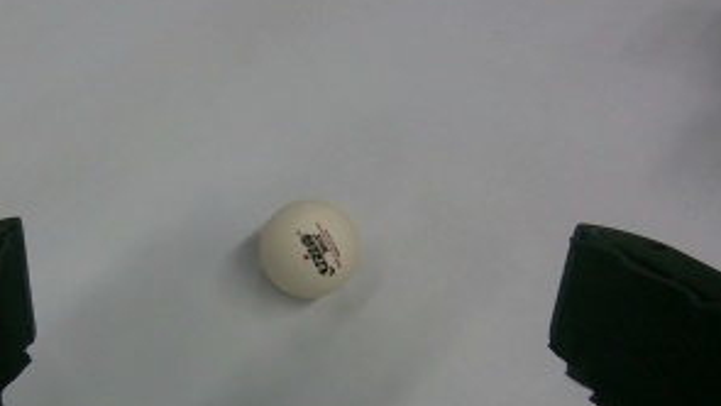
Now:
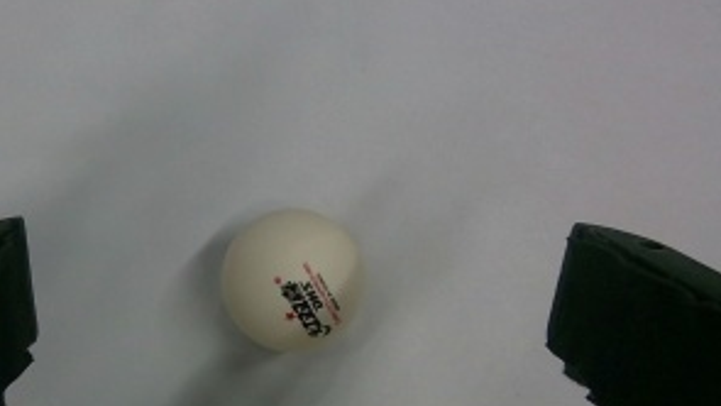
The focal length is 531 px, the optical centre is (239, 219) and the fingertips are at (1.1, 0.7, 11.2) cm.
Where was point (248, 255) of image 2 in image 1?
[277, 223]
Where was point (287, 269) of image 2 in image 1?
[304, 226]
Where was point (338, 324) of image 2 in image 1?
[339, 268]
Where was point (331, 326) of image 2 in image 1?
[334, 268]
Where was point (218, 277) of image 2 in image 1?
[258, 250]
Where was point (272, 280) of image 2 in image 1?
[294, 233]
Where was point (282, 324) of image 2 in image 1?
[300, 264]
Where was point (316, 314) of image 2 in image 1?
[324, 256]
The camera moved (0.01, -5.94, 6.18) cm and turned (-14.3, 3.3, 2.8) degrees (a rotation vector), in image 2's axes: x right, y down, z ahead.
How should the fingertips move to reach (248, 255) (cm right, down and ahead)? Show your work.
In image 1: (277, 223)
Lens distortion: small
Corrected for the turn = (277, 223) rotated by (14.3, -3.3, -2.8) degrees = (244, 87)
Shift in y = 87 - 255 = -168 px
Pixels from centre = 87 - 219 = -132 px
Depth = (focal length · move down - pixels from centre · move ahead) / shift = (531 · (-5.94) - (-132) · 6.18) / (-168) = (-3154.14 - (-815.76)) / (-168) = -2338.38 / (-168) = 13.9 cm
Right of the camera = (x - centre x) · depth / focal length = (248 - 239) · 13.9 / 531 = 0.2 cm
Down from the camera = (y - centre y) · depth / focal length = (255 - 219) · 13.9 / 531 = 0.9 cm
From the fingertips = (right, down, depth) - fingertips = (0.2, 0.9, 13.9) - (1.1, 0.7, 11.2) = (-0.9, 0.2, 2.7) cm
Between the fingers? no
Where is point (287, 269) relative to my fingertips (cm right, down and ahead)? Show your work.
In image 1: (304, 226)
Lens distortion: small
Corrected for the turn = (304, 226) rotated by (14.3, -3.3, -2.8) degrees = (271, 89)
Shift in y = 89 - 269 = -180 px
Pixels from centre = 89 - 219 = -130 px
Depth = (focal length · move down - pixels from centre · move ahead) / shift = (531 · (-5.94) - (-130) · 6.18) / (-180) = (-3154.14 - (-803.4)) / (-180) = -2350.74 / (-180) = 13.1 cm
Right of the camera = (x - centre x) · depth / focal length = (287 - 239) · 13.1 / 531 = 1.2 cm
Down from the camera = (y - centre y) · depth / focal length = (269 - 219) · 13.1 / 531 = 1.2 cm
From the fingertips = (right, down, depth) - fingertips = (1.2, 1.2, 13.1) - (1.1, 0.7, 11.2) = (0.1, 0.5, 1.9) cm
Between the fingers? no
